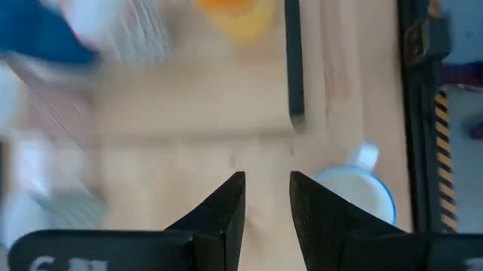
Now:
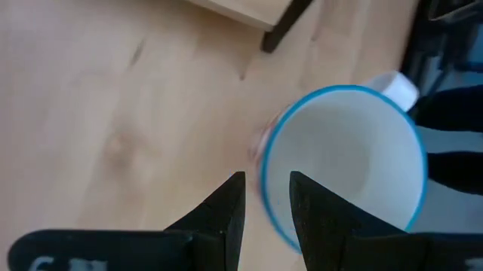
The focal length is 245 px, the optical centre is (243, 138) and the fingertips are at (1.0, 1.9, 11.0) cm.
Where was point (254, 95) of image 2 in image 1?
[303, 161]
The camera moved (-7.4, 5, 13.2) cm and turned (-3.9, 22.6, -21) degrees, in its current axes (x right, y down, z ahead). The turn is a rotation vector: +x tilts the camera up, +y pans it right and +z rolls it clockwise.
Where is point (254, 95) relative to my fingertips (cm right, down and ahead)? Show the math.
Same point in image 1: (303, 161)
Lens distortion: small
Without the rotation = (303, 161) rotated by (3.9, -22.6, 21) degrees = (198, 146)
Shift in x = 198 - 254 = -56 px
Pixels from centre = 198 - 243 = -45 px
Depth = (focal length * move right - pixels from centre * move ahead) / shift = (245 * (-7.4) - (-45) * 13.2) / (-56) = (-1813 - (-594)) / (-56) = -1219 / (-56) = 21.8 cm
Right of the camera = (x - centre x) * depth / focal length = (254 - 243) * 21.8 / 245 = 1.0 cm
Down from the camera = (y - centre y) * depth / focal length = (95 - 138) * 21.8 / 245 = -3.8 cm
From the fingertips = (right, down, depth) - fingertips = (1.0, -3.8, 21.8) - (1.0, 1.9, 11.0) = (0.0, -5.7, 10.8) cm
If I closed now, would that point be between the fingertips? no
